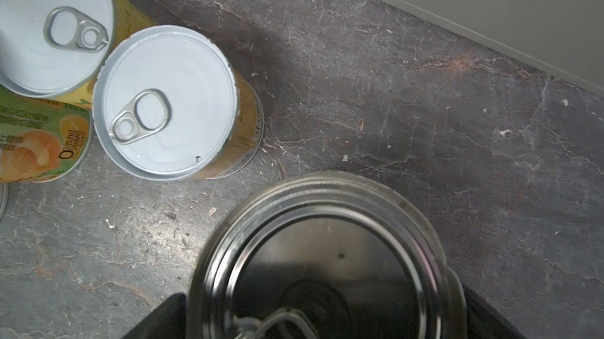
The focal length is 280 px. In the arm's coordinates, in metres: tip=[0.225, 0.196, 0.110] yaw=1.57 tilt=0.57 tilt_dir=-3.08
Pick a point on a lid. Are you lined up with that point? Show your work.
Lid: at (46, 5)
Going straight down, the gripper lands at: (316, 312)
Gap right in the picture ≈ -0.146 m
Gap up in the picture ≈ 0.130 m
Picture right, in the arm's axes = (cos(yaw), sin(yaw)) = (cos(1.57), sin(1.57)) = (0.001, 1.000)
Picture up, in the arm's axes = (-sin(yaw), cos(yaw)) = (-1.000, 0.001)
Move = gap right × picture right + gap up × picture up = -0.146 × (0.001, 1.000) + 0.130 × (-1.000, 0.001) = (-0.130, -0.146) m
Target = tip + move = (0.225, 0.196) + (-0.130, -0.146) = (0.095, 0.050) m
Length of the move = √((-0.130)² + (-0.146)²) = 0.195 m
Lined up (within 0.02 m)? 0.195 ≥ 0.02, so no
